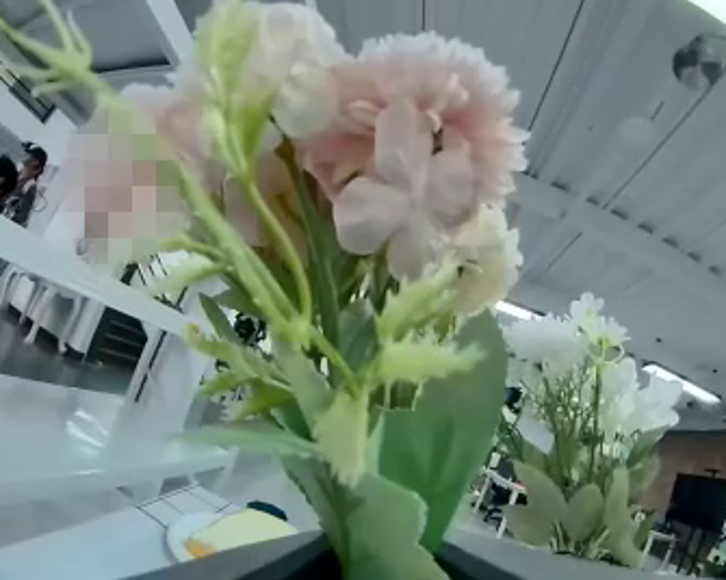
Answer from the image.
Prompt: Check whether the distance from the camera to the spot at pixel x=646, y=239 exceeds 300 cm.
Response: No

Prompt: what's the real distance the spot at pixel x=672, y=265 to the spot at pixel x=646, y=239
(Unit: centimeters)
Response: Roughly 30.6 cm.

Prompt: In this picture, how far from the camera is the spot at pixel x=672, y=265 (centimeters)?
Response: I'd estimate 198.0 cm.

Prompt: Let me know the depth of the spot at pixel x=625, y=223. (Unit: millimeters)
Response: 2076 mm, roughly.

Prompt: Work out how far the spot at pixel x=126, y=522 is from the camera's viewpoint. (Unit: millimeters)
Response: I'd say 278 mm.

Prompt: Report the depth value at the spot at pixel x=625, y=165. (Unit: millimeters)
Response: Close to 1730 mm.

